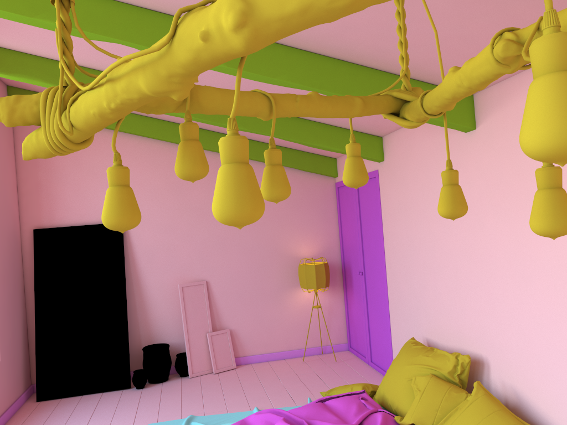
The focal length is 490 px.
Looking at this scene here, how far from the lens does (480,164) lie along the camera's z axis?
3906 mm

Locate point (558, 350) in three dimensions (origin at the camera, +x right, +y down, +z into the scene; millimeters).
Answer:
(1806, 865, 3219)

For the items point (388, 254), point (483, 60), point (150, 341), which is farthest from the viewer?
point (150, 341)

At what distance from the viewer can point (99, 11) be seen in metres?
3.37

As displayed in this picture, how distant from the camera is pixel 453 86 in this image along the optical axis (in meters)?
1.44

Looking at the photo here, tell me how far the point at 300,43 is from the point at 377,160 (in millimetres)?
2490

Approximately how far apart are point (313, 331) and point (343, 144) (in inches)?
123

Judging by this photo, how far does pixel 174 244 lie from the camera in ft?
23.1

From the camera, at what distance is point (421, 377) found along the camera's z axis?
4087mm

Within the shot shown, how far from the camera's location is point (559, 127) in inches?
25.0

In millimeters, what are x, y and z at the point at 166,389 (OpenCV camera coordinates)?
(-1501, 2205, 6323)

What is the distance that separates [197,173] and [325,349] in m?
6.41

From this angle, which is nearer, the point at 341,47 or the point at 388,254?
the point at 341,47

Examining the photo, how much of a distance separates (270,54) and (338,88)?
56 cm

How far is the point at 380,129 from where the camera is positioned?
5.42 m

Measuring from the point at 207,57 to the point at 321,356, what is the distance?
22.5ft

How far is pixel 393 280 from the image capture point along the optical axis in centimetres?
569

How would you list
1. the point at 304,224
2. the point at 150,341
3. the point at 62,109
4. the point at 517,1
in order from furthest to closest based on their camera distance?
the point at 304,224 → the point at 150,341 → the point at 517,1 → the point at 62,109

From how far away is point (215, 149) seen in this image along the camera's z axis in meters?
7.05

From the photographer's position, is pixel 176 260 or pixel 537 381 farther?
pixel 176 260

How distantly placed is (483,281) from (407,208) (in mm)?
1410

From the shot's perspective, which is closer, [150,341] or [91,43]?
[91,43]

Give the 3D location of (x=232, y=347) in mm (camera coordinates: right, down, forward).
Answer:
(-739, 1885, 7165)
